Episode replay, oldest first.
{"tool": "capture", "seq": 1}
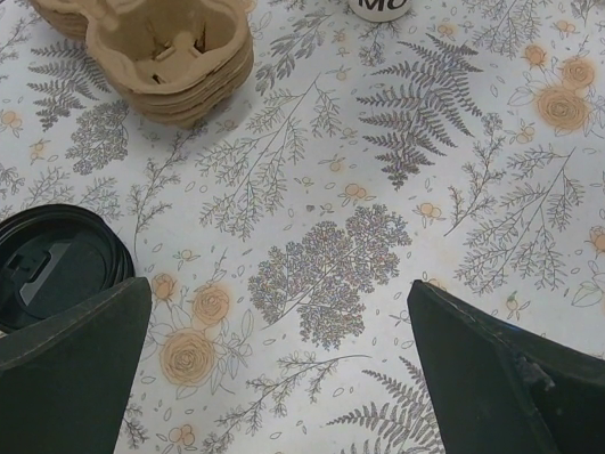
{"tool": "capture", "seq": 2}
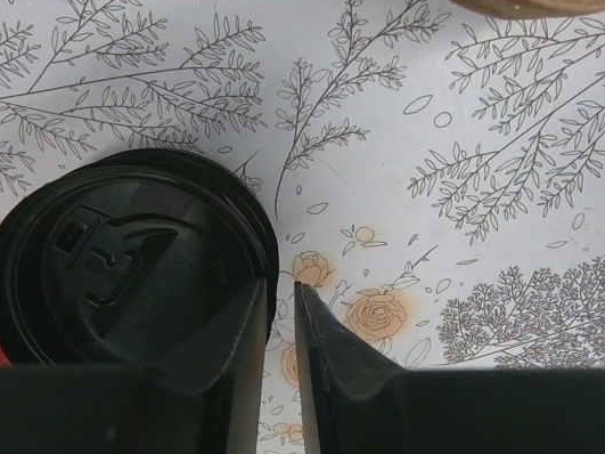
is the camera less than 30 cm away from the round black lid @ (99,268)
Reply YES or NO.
YES
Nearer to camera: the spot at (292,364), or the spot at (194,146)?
spot at (194,146)
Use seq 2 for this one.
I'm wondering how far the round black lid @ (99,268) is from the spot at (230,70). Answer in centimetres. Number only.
9.0
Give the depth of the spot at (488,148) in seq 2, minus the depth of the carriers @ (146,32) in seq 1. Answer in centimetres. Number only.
-17.2
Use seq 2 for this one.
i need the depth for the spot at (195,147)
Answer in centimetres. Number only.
17.8
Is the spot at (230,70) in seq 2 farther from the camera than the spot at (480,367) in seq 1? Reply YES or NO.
YES
